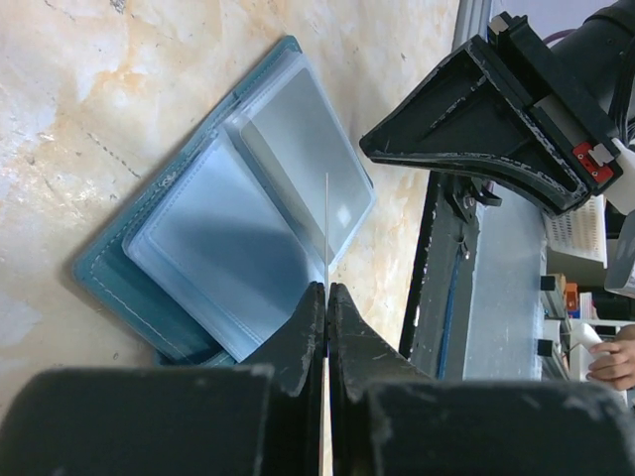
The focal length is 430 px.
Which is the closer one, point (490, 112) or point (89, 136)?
point (89, 136)

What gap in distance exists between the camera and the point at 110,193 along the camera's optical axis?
0.468ft

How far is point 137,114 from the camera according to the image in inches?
5.97

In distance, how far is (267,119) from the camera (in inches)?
7.38

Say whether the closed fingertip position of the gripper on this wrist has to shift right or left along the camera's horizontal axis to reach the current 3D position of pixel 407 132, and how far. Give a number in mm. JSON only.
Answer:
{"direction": "right", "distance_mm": 49}

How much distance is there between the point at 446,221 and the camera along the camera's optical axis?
0.404 meters

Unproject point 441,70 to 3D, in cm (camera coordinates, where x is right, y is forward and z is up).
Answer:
(6.8, 23.2, 9.2)

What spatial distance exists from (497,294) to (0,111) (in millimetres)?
531

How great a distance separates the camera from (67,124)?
132 millimetres

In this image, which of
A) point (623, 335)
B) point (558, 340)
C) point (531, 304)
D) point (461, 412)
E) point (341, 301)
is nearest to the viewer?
point (461, 412)

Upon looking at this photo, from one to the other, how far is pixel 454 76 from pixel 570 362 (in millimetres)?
894

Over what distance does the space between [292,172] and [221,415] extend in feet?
0.568

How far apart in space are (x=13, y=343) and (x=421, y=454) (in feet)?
0.421

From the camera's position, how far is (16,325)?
12.0cm

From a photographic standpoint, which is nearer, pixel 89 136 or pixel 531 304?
pixel 89 136

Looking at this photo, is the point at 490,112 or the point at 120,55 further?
the point at 490,112

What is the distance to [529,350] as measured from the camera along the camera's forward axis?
0.686 meters

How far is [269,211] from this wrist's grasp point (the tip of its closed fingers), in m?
0.054

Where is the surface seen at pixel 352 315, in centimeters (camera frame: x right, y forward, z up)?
(0.9, 11.0, -2.0)

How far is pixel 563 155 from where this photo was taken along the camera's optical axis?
198 millimetres

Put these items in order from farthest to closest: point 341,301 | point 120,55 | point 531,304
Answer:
point 531,304, point 120,55, point 341,301

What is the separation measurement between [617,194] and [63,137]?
0.238 m

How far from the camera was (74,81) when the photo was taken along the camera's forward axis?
134 mm

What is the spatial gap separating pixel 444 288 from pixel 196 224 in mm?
292

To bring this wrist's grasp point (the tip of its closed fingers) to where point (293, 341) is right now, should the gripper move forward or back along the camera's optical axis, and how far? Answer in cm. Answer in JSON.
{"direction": "back", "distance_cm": 5.7}

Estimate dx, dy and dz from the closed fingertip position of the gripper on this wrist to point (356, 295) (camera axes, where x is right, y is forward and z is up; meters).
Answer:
(0.021, 0.119, -0.016)

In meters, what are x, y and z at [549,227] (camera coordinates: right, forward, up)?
(0.476, 0.865, 0.021)
